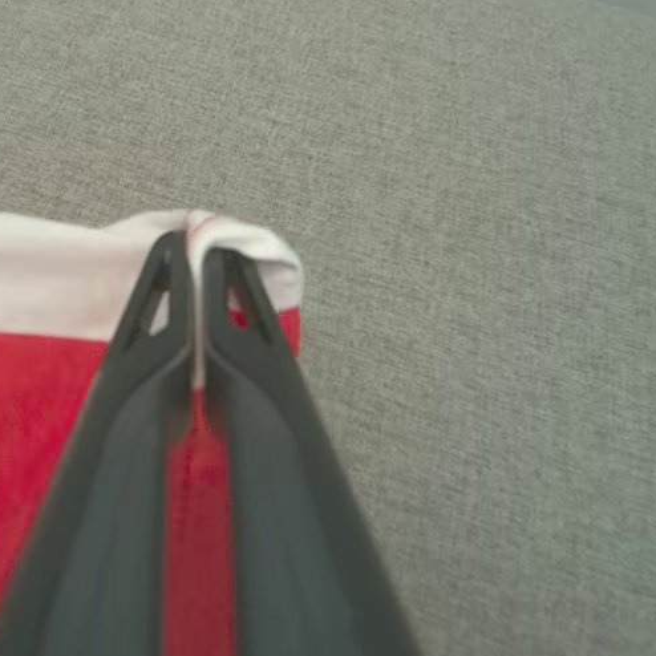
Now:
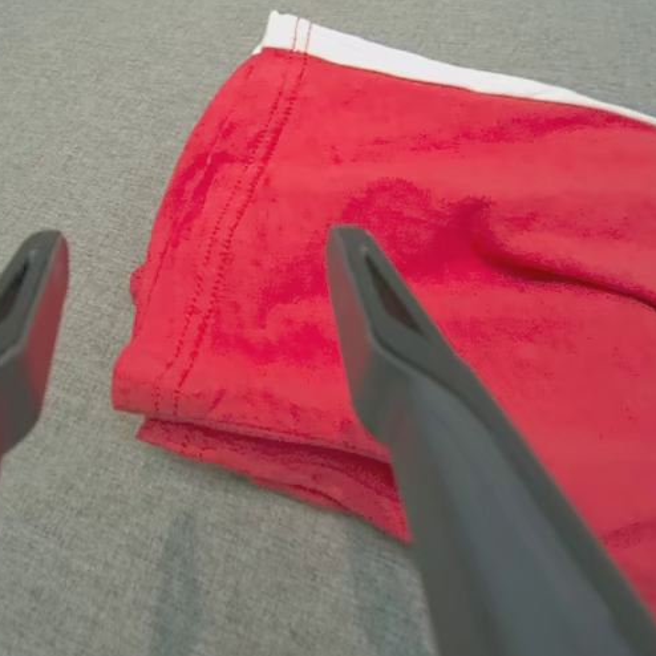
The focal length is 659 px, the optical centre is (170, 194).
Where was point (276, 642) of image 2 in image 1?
out of view
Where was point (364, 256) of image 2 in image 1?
on the gripper
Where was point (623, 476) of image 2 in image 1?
out of view
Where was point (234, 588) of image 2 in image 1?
out of view
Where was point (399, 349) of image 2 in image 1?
on the gripper
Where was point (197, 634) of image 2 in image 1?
out of view
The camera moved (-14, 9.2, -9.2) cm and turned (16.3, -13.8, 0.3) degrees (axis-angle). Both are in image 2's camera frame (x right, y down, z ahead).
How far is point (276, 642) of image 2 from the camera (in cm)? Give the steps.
Match in image 1: out of view, so can't triangulate
Depth ≈ 16.3 cm
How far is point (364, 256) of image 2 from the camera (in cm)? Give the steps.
Match in image 1: it moves with the camera, so can't triangulate
Depth ≈ 9.9 cm
